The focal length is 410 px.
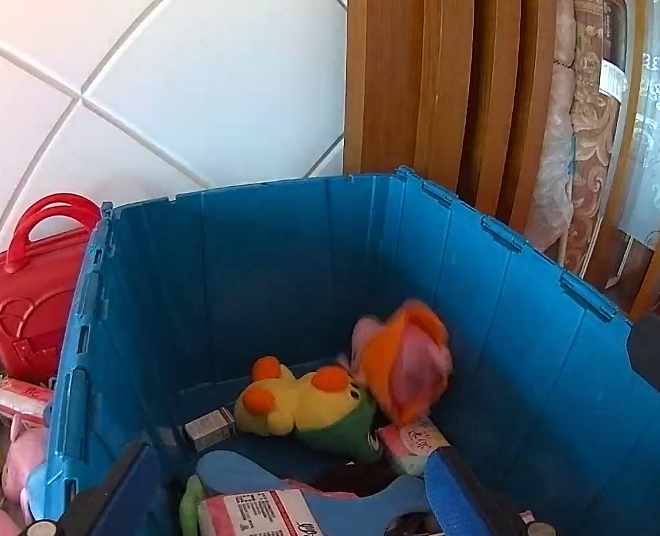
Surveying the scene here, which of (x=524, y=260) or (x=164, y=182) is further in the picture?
(x=164, y=182)

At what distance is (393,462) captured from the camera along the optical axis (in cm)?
44.3

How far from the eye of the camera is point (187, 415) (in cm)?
51.9

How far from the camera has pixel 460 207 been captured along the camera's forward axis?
1.461ft

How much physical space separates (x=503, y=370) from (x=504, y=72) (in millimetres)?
590

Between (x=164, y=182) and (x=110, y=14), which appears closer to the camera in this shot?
(x=110, y=14)

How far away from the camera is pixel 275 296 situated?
22.17 inches

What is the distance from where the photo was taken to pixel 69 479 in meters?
0.13

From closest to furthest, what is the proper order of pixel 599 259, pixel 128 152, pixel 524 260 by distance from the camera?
pixel 524 260
pixel 128 152
pixel 599 259

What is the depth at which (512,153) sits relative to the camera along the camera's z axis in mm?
817

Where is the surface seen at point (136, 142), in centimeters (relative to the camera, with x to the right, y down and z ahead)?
(-29.9, -21.1, 58.1)

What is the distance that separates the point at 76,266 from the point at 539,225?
967mm

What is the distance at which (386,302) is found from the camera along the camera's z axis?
59.7 centimetres

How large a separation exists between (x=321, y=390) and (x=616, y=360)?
0.33 metres

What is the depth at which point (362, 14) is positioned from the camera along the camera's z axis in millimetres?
562

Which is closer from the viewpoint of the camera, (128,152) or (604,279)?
(128,152)

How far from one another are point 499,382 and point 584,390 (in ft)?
0.37

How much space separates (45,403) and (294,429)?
12.89 inches

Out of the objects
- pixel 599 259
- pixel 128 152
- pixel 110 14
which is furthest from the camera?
pixel 599 259

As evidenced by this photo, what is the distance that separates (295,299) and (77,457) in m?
0.44

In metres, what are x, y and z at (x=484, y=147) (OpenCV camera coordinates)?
(0.303, -0.244, 0.746)

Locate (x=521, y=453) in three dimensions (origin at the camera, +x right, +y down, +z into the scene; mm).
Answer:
(203, 181, 359)

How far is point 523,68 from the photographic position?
725mm
